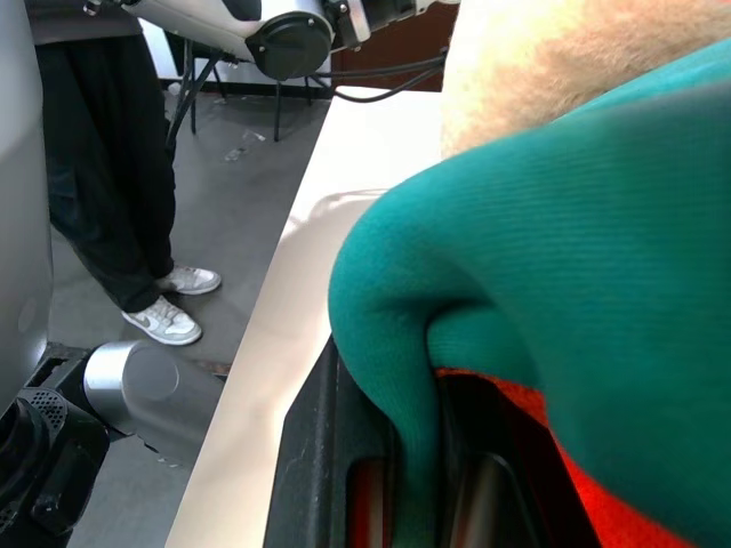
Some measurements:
What's the distance to the spot at pixel column 450, row 480 from the camera position?
a) 6 cm
b) 1 cm
c) 13 cm
d) 3 cm
Answer: a
At what distance from the camera does the spot at pixel column 497, row 372 appear?
a) 13 cm
b) 6 cm
Answer: b
what's the gap in depth from the spot at pixel column 449, row 345 to the spot at pixel column 137, row 428
a) 20 cm
b) 31 cm
Answer: b
Depth estimate for the spot at pixel column 332, row 391, please.
a) 7 cm
b) 13 cm
c) 25 cm
Answer: a
